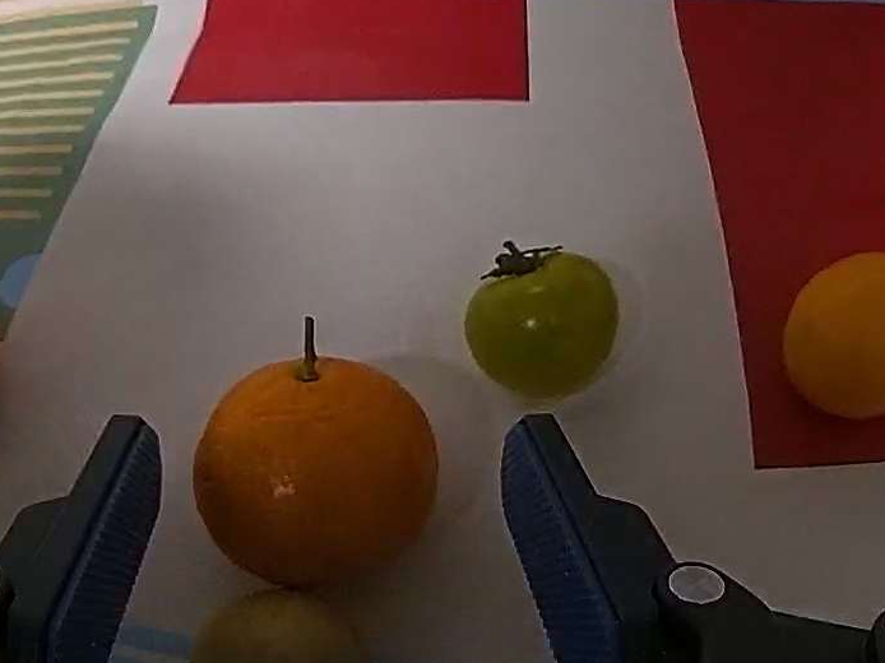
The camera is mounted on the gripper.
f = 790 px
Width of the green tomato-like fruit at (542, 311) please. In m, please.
0.027 m
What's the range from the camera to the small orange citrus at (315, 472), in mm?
112 mm
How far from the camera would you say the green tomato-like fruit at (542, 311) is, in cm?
13.7 cm
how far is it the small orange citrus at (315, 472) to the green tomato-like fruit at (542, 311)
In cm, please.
5.2 cm
